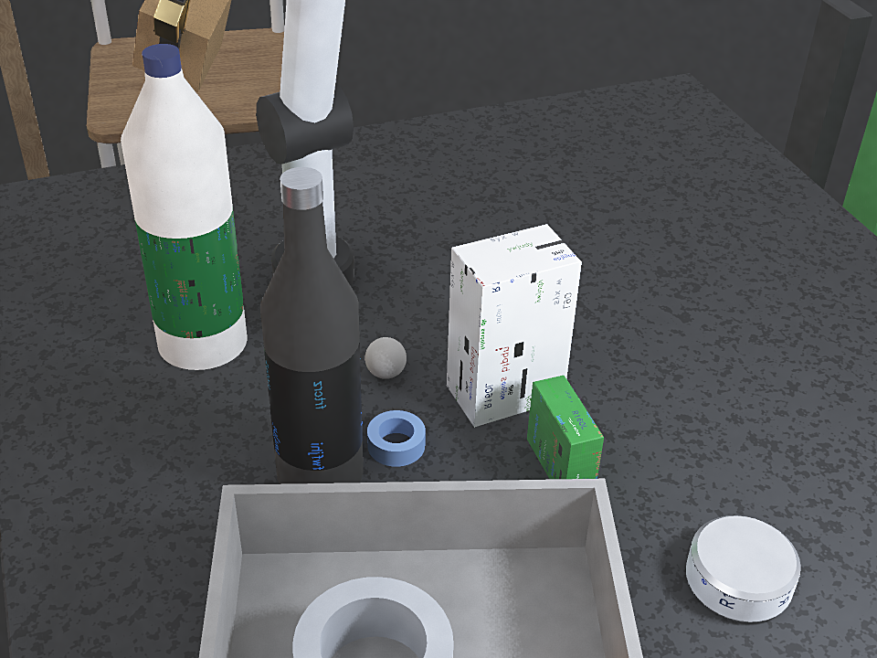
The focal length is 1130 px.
Relative to the camera, the box at pixel [509, 320] sits at a depth of 0.972 m.
From the lens, the bottle at pixel [184, 217] is about 0.980 m away.
Relative to the camera, point [332, 505] sits at a depth of 0.884 m.
Point [211, 296] has a depth from the camera of 1.042 m.
Between point [343, 265] and point [657, 107], the lens is nearest to point [343, 265].
Of the two, point [215, 10] and point [177, 611], the one nearest the camera is point [177, 611].
The distance from the camera to point [252, 275] is 1.210 m.
